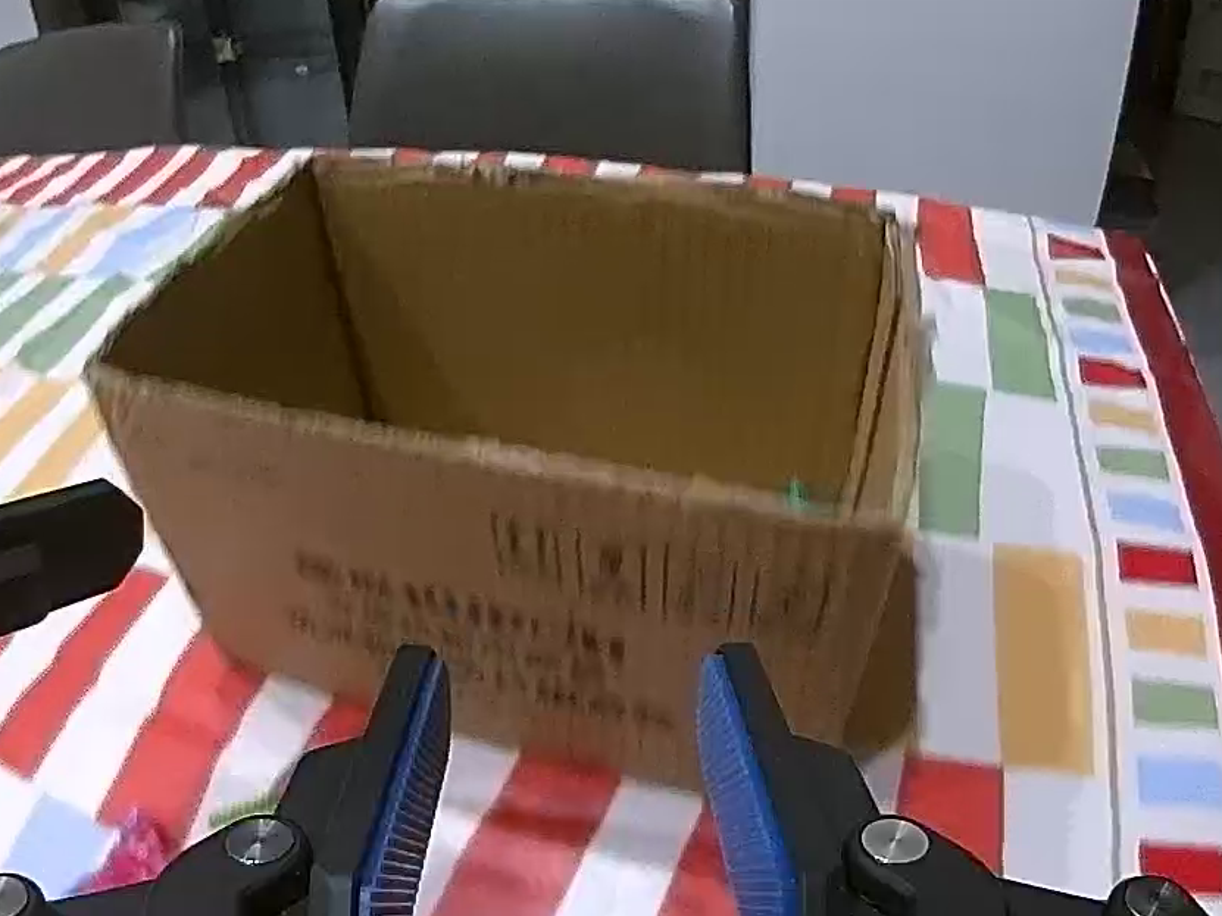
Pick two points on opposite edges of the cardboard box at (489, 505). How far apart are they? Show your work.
Physical size ~ 19.7 cm
Edge pixels: (458, 725), (537, 173)
Size in pixels = sqrt((537 - 458)**2 + (725 - 173)**2) = 558 px
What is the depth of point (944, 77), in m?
1.227
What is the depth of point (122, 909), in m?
0.069
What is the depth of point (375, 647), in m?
0.284
